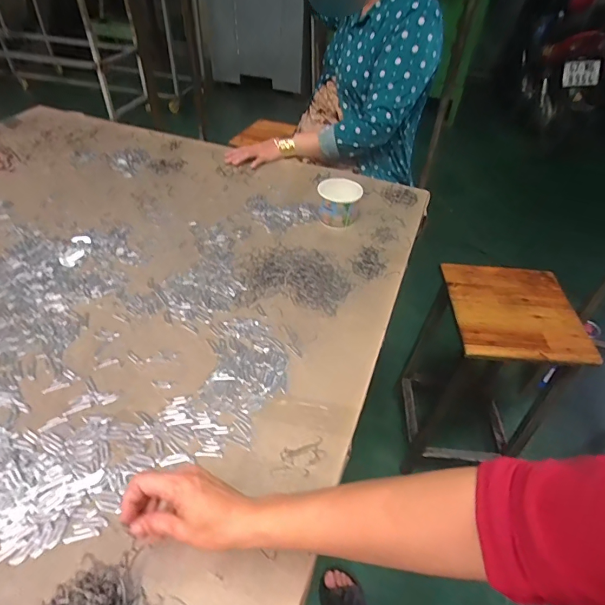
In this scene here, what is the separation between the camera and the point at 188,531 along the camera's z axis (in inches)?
14.14

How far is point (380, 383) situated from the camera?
1.52 meters

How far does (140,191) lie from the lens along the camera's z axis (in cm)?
95.5

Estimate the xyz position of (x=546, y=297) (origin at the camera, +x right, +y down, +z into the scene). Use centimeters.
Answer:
(59.6, -1.3, 101.9)

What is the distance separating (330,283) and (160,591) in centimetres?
51.1

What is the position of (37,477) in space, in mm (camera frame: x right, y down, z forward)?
(-316, 208, 497)

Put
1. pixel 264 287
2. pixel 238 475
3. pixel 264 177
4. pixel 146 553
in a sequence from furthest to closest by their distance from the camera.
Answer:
pixel 264 177
pixel 264 287
pixel 238 475
pixel 146 553

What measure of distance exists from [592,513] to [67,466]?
531mm

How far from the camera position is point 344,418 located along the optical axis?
579 millimetres

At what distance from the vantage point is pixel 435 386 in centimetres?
144.7

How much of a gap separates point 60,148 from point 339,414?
1017 millimetres

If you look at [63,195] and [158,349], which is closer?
[158,349]

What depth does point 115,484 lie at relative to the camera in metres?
0.50

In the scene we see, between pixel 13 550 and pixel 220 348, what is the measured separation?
1.097 feet

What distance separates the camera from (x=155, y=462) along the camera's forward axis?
522 mm

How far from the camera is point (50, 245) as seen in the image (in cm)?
79.8

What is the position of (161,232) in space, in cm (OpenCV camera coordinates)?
(-28.9, -14.4, 85.7)

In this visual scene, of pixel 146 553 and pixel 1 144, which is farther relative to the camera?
pixel 1 144

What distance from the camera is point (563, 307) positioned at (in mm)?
1000

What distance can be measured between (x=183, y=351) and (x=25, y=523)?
0.912 ft

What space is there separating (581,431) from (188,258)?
1543 millimetres

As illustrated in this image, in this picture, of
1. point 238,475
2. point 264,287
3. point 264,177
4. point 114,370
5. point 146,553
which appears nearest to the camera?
point 146,553

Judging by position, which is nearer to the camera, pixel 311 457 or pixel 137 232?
pixel 311 457
